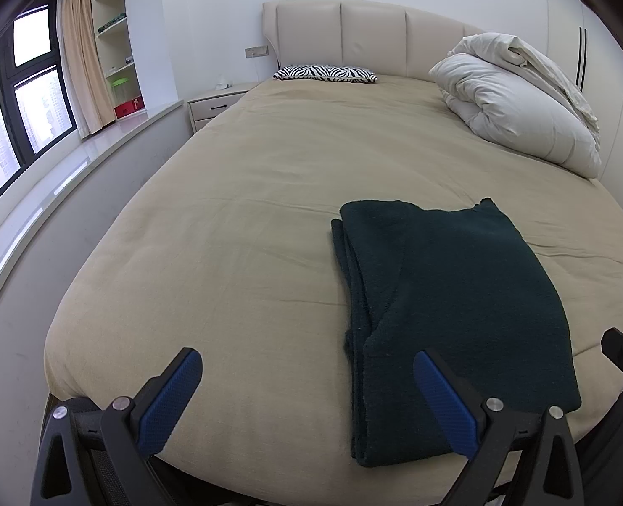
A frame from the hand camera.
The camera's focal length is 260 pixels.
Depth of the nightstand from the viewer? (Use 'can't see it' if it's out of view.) around 61.5 in
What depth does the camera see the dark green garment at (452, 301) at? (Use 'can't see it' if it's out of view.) around 8.0 in
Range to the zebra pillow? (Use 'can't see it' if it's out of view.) around 48.6 in
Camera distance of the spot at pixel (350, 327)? around 8.1 in
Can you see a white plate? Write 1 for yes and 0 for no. 0
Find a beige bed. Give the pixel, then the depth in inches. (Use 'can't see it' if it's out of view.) (238, 243), 11.2 in
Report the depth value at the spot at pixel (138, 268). around 10.3 in
